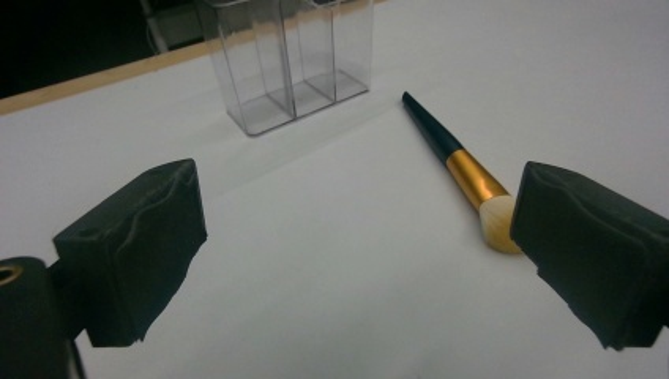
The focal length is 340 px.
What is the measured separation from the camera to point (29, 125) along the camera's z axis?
31.6cm

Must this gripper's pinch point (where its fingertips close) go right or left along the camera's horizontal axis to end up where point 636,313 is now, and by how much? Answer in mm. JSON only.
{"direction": "right", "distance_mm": 44}

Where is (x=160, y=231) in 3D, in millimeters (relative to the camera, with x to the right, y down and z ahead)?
(-36, 9, 71)

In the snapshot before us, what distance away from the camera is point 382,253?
0.196 m

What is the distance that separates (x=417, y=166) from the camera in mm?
249

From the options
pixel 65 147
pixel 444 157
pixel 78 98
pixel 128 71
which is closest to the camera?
pixel 444 157

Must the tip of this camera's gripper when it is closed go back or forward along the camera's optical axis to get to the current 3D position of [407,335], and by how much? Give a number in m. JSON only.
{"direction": "forward", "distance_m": 0.049}

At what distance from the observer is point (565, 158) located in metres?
0.248

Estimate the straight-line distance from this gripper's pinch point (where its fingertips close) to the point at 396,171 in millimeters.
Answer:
139

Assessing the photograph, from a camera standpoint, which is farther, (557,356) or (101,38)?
(101,38)

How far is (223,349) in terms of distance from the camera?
0.160 metres

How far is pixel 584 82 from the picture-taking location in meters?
0.325

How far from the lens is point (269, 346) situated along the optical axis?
0.524 feet

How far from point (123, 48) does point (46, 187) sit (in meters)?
1.912

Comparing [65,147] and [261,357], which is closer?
[261,357]

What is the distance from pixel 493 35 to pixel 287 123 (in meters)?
0.295

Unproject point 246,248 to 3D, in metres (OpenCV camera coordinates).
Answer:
(-0.052, 0.035, 0.202)

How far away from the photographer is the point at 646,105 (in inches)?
11.56

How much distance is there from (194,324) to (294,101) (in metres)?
0.185

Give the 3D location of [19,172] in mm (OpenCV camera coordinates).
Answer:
(-246, -13, 265)

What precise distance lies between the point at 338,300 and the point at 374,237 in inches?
1.80

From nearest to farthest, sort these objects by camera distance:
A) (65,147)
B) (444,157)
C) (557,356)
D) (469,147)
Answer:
(557,356) < (444,157) < (469,147) < (65,147)

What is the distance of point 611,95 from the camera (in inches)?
12.10

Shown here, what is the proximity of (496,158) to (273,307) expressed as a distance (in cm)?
18.7

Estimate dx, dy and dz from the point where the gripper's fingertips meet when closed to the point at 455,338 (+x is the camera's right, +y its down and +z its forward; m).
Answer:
(0.046, 0.067, 0.047)

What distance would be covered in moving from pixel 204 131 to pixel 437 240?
0.697ft

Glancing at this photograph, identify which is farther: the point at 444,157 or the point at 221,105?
the point at 221,105
